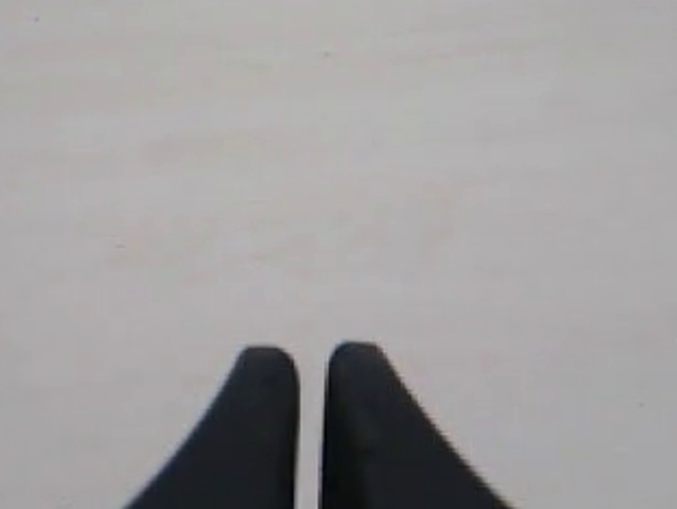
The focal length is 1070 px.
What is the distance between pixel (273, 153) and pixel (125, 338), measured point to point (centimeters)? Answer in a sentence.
A string stretched from pixel (273, 153) to pixel (125, 338) would measure 13.1 centimeters.
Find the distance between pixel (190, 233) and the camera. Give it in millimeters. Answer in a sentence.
Looking through the camera, pixel (190, 233) is about 450 millimeters away.
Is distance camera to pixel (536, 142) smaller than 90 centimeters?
Yes.
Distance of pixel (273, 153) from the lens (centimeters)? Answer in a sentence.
From the viewpoint of this photo, pixel (273, 153) is 49.5 centimeters away.
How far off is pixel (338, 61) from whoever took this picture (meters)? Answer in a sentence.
The distance from the camera to pixel (338, 61) is 0.560 meters.
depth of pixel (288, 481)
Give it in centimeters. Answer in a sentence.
Pixel (288, 481) lies at roughly 9.4 centimeters from the camera.
